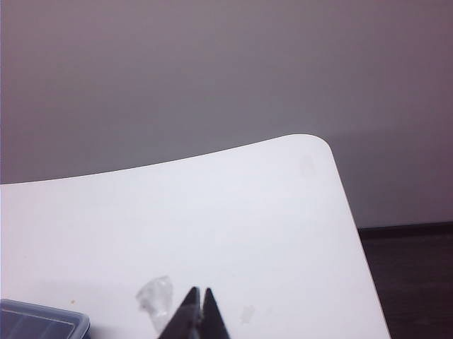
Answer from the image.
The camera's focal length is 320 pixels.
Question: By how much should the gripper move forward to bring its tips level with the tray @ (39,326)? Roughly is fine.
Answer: Around 10 centimetres forward.

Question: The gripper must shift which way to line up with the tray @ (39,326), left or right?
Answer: Left, as far as I can tell.

